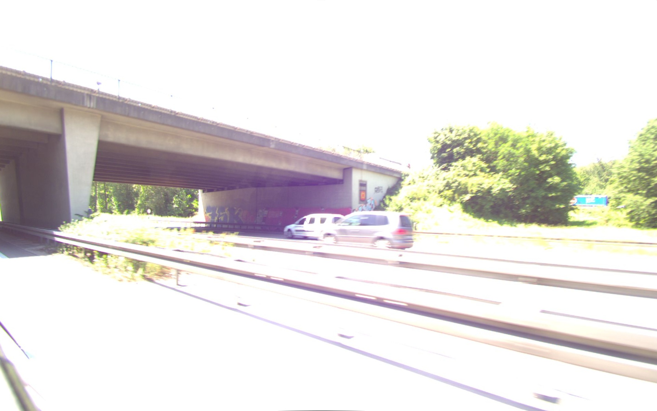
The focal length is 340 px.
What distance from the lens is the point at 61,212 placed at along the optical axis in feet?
51.7

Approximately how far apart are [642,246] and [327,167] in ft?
69.0

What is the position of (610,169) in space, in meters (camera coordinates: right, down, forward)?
(30.98, -3.68, 36.85)

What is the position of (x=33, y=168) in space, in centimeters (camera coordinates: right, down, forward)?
(-1660, -198, 1957)

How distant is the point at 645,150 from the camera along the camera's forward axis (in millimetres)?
32838

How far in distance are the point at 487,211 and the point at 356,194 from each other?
12950 millimetres

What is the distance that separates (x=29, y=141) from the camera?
16.3m

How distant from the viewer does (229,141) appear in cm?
2091

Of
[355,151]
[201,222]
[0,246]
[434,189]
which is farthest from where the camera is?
[201,222]

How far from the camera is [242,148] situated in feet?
74.2

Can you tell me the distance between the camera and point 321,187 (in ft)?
111

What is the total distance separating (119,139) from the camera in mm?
16787

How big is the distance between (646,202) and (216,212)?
47626 mm

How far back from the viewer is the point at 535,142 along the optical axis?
37.6 metres

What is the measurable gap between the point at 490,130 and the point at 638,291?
3700 cm

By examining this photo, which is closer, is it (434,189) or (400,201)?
(400,201)

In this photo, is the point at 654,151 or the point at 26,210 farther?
the point at 654,151

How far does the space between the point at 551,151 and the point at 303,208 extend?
86.6ft

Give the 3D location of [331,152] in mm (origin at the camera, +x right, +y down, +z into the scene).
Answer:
(654, -4162, 28472)

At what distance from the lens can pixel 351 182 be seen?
103ft

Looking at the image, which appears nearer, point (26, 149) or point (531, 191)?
point (26, 149)

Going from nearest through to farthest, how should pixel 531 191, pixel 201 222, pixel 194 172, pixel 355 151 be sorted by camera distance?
pixel 194 172, pixel 355 151, pixel 531 191, pixel 201 222

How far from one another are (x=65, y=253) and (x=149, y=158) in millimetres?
10475
